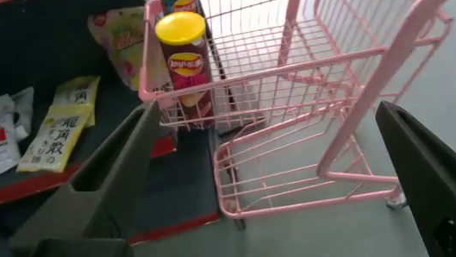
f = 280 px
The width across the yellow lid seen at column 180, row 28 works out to 6.9 cm.
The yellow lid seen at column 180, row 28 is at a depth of 38.9 cm.
